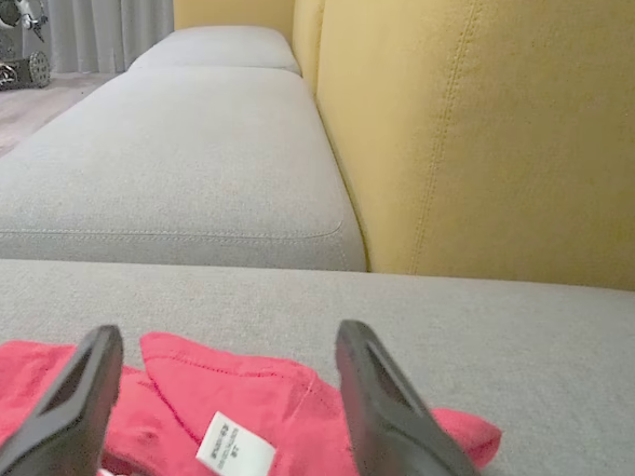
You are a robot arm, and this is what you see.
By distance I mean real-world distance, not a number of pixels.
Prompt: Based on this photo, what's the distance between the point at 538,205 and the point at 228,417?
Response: Close to 416 millimeters.

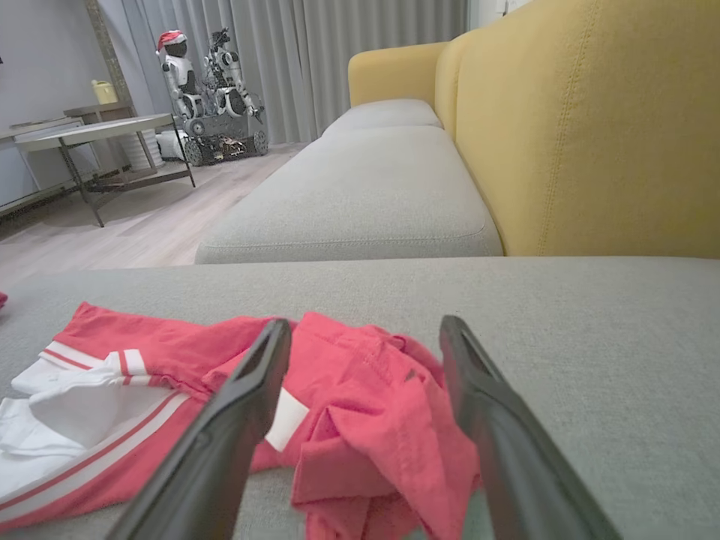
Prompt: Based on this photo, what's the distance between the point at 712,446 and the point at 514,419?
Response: Close to 226 millimeters.

